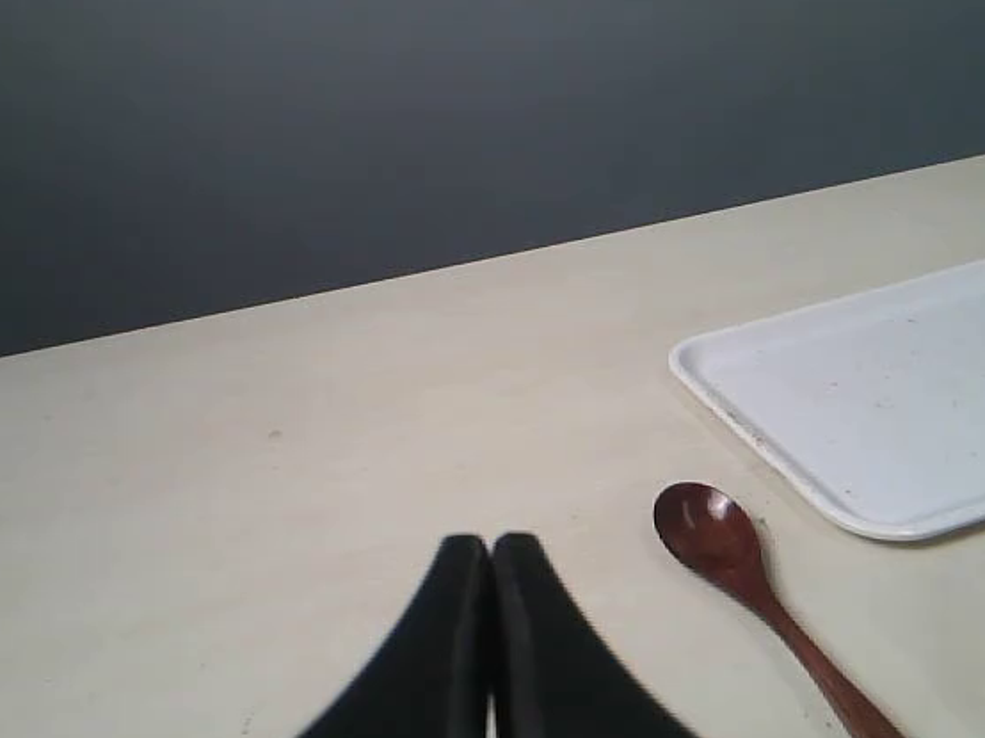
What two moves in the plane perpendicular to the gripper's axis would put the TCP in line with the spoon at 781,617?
11.7 centimetres right and 14.2 centimetres down
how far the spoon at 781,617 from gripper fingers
About 26.4 centimetres
